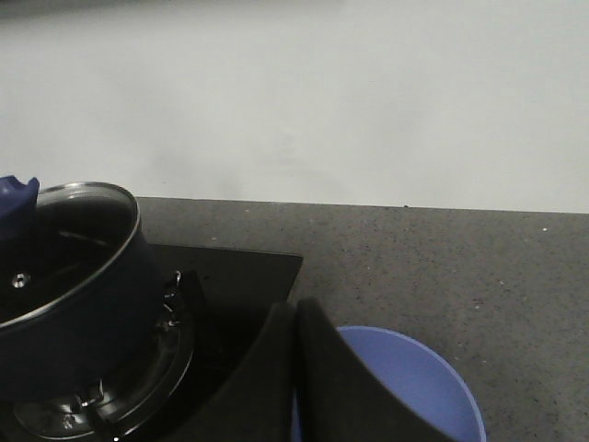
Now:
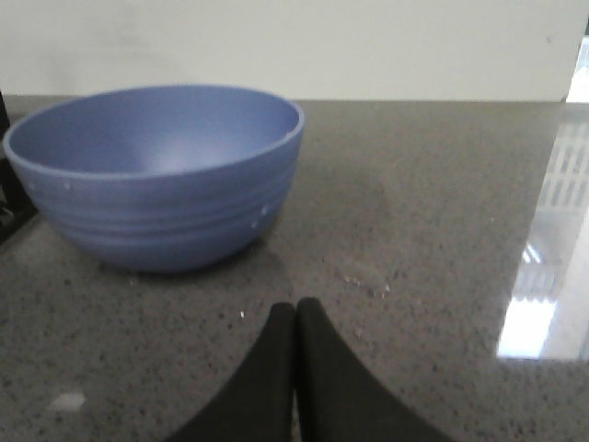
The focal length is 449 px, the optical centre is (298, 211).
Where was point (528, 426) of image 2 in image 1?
out of view
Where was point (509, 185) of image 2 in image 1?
out of view
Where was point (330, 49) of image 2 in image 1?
[492, 158]
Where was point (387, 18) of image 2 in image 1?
[564, 128]
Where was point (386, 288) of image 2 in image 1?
out of view
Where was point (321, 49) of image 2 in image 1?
[482, 159]
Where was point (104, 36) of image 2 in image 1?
[265, 157]
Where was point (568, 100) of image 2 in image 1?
out of view
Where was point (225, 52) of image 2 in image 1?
[377, 165]
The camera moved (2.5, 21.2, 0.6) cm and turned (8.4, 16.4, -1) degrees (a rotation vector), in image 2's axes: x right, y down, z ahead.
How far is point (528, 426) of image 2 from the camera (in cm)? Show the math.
Match in image 1: out of view, so can't triangulate
Depth ≈ 16.5 cm
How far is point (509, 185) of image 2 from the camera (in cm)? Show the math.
Match in image 1: out of view, so can't triangulate
Depth ≈ 34.4 cm
